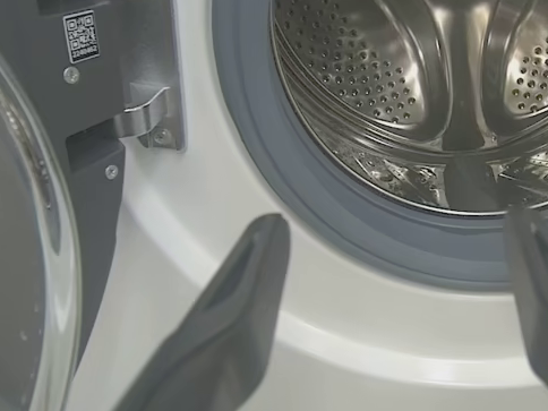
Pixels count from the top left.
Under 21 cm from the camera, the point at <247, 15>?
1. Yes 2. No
2.
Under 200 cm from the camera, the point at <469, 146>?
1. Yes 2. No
1.
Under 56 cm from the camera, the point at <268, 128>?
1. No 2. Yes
2.
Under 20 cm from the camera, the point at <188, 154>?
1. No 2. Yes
1.
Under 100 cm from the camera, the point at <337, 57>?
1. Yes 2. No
1.
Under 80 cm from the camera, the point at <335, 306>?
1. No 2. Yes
2.
